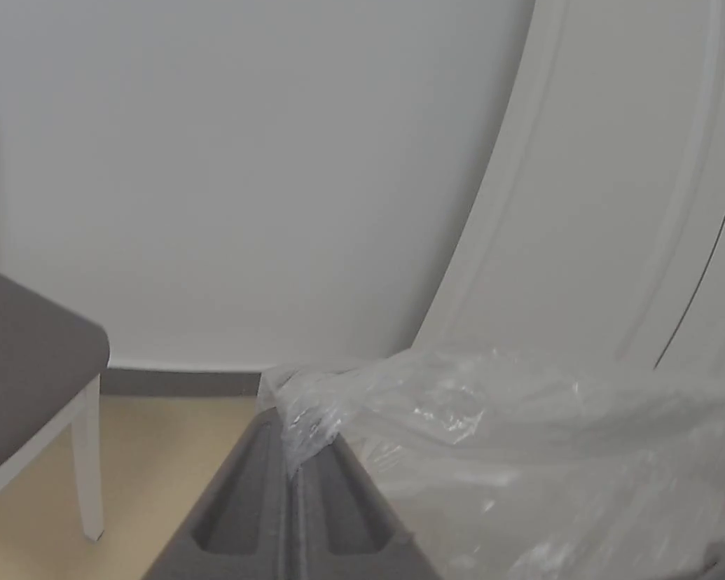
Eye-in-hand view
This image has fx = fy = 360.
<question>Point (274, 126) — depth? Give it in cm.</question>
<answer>Somewhere near 61.0 centimetres.</answer>
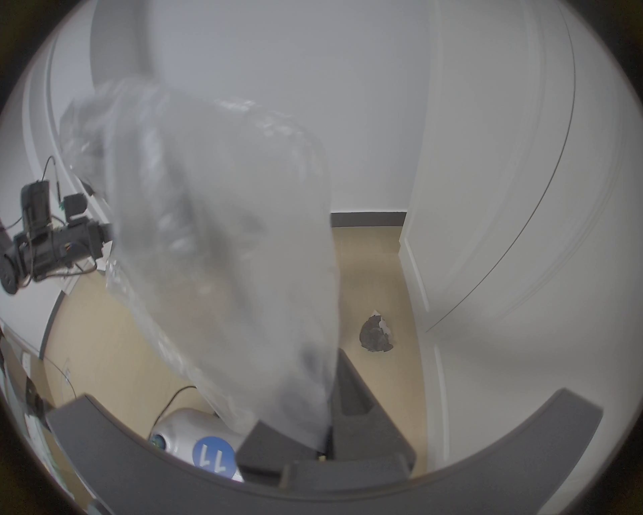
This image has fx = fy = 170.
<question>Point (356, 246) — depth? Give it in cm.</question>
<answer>Somewhere near 82.6 centimetres.</answer>
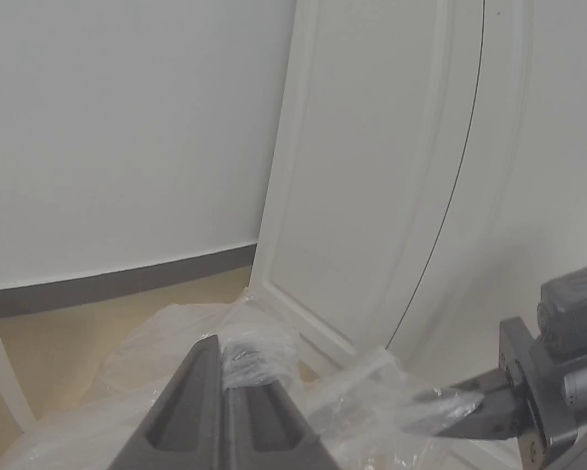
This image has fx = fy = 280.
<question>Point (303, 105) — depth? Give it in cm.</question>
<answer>Somewhere near 57.7 centimetres.</answer>
